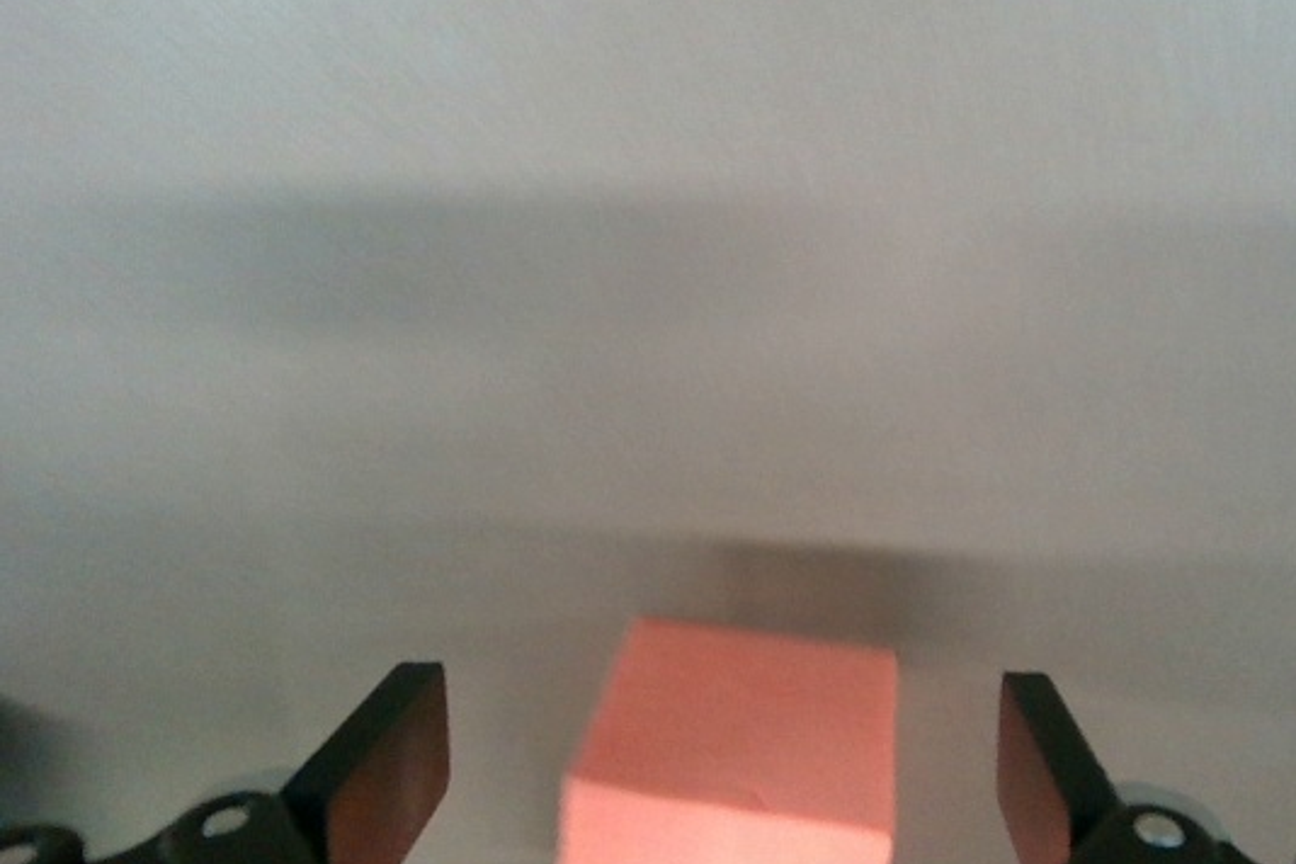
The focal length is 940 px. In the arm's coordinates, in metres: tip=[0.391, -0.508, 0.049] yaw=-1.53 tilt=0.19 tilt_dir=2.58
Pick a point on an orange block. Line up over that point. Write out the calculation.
Orange block: at (729, 789)
Spot straight below the gripper: (765, 576)
Offset right in the picture: about -0.001 m
Offset up in the picture: about -0.018 m
Picture right, in the arm's axes = (cos(yaw), sin(yaw)) = (cos(-1.53), sin(-1.53)) = (0.041, -0.999)
Picture up, in the arm's axes = (-sin(yaw), cos(yaw)) = (0.999, 0.041)
Move = offset right * picture right + offset up * picture up = -0.001 * (0.041, -0.999) + (-0.018) * (0.999, 0.041) = (-0.018, 0.000) m
Target = tip + move = (0.391, -0.508) + (-0.018, 0.000) = (0.373, -0.508) m
Length of the move = sqrt((-0.018)^2 + 0.000^2) = 0.018 m
Already lined up (within 0.02 m)? 0.018 < 0.02, so yes
